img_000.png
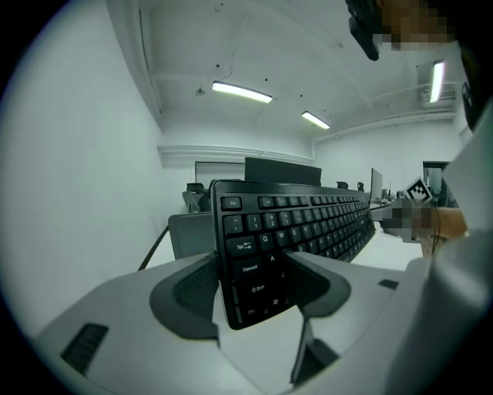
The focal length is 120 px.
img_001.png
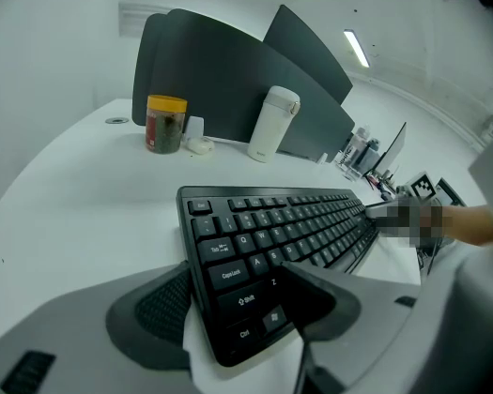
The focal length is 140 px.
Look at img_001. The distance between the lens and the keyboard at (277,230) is 0.13 metres.
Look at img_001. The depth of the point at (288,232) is 0.13 metres.
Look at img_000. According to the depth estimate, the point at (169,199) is 2.85 metres from the camera.
